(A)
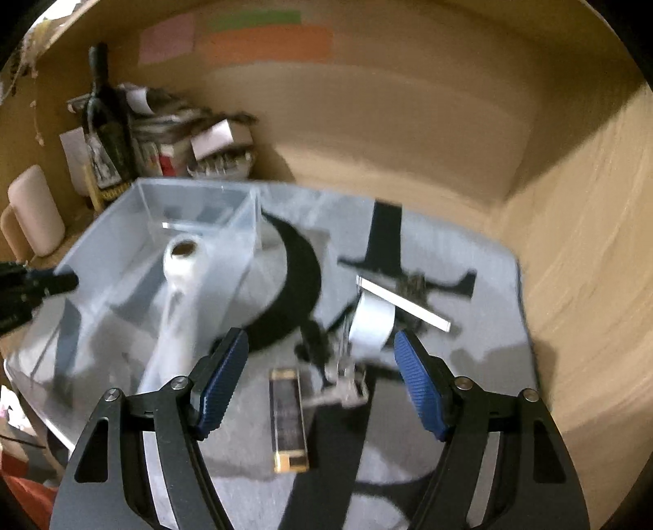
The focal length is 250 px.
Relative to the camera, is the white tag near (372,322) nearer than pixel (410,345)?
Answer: No.
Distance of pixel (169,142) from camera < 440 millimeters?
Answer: Yes.
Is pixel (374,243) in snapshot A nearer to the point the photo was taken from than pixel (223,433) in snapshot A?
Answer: No.
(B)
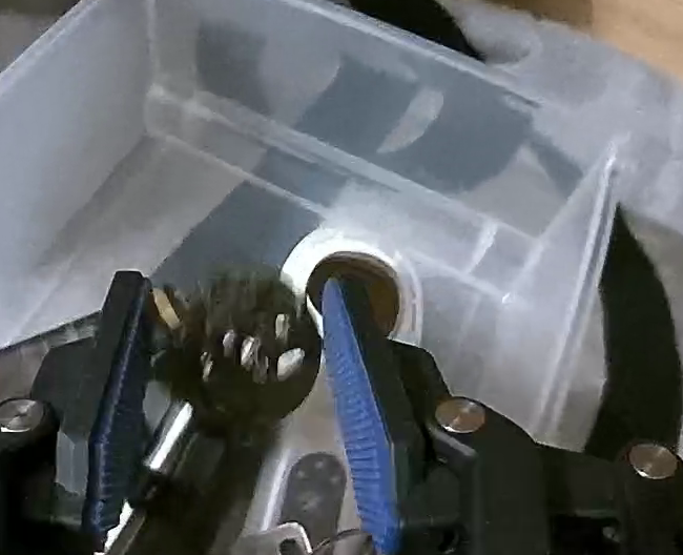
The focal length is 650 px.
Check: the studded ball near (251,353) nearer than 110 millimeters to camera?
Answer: No.
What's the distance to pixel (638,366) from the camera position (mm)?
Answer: 217 millimeters.
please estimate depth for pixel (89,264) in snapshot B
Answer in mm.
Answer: 207 millimeters.
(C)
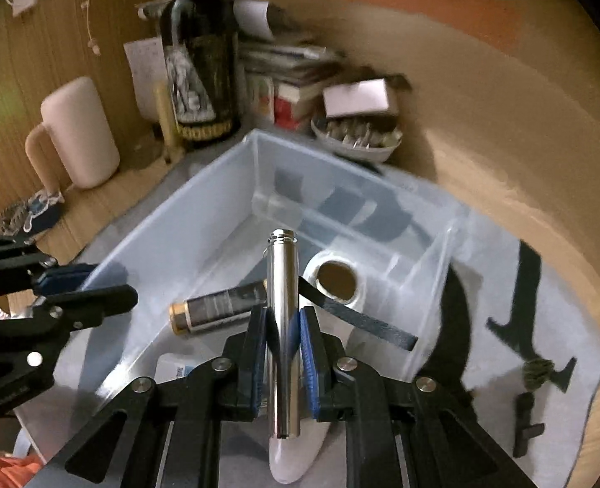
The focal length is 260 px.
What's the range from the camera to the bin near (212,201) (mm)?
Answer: 175 millimeters.
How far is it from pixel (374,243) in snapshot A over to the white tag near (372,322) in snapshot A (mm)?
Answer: 133 millimeters.
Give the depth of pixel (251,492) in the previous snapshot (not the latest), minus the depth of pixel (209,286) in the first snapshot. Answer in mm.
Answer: -71 millimeters.
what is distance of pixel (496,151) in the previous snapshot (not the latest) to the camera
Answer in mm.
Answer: 190 millimeters.
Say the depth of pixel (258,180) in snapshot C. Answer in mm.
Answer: 217 millimeters.
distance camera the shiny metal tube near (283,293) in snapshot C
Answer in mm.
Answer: 117 millimeters.
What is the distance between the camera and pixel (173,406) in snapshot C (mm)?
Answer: 59 millimeters.
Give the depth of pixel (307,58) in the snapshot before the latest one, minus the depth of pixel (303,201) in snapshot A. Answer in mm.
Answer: -152 millimeters.
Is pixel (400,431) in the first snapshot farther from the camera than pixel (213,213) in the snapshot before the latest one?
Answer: No.
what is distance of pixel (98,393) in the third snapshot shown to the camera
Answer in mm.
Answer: 122 millimeters.
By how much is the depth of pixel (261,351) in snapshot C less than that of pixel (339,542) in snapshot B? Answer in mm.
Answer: 70 millimeters.
